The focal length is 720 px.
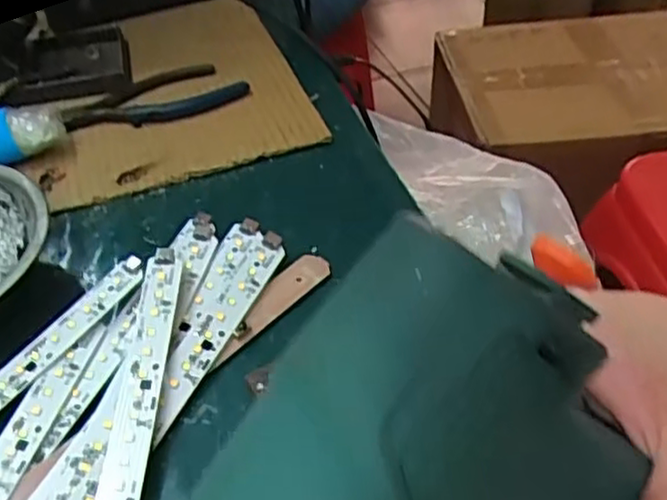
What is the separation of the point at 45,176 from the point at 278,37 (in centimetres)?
18.5

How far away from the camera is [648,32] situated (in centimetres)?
111.9

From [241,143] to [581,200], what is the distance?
665 millimetres

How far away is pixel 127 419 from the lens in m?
0.295

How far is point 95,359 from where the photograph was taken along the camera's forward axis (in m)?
0.325

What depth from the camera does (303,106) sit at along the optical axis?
456mm

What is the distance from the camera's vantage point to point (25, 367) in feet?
1.039

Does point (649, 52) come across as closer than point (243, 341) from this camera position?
No

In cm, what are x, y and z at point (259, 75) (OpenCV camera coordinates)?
(-4.9, -11.6, 47.8)

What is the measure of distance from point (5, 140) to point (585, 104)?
2.985 feet

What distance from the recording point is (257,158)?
430 millimetres

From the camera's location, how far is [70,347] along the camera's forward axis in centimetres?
32.4

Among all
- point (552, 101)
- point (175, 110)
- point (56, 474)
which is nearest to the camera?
point (56, 474)

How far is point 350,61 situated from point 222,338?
368 mm

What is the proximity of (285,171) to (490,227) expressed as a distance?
309 millimetres

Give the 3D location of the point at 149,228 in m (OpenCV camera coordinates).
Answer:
(-0.102, -0.012, 0.396)

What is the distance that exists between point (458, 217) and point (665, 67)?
0.645 m

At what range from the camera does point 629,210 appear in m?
0.894

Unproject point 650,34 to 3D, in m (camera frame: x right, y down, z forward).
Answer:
(0.478, -0.326, 1.119)

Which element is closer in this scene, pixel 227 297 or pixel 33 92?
pixel 227 297

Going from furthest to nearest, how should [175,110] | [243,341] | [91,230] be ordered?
[175,110]
[91,230]
[243,341]

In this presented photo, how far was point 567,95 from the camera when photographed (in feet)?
3.561

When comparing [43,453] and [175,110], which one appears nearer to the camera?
[43,453]
